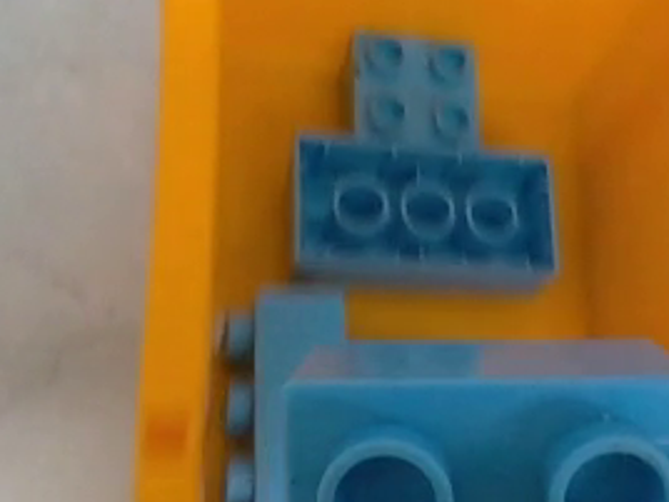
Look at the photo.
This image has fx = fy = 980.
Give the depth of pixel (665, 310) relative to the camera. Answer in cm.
21.4 cm.
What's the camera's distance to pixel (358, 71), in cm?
24.7 cm.
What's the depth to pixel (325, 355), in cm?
8.0 cm.
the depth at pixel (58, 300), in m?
0.240 m.
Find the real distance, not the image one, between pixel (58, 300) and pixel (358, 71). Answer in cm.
8.9 cm.
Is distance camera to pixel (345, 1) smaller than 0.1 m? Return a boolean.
False
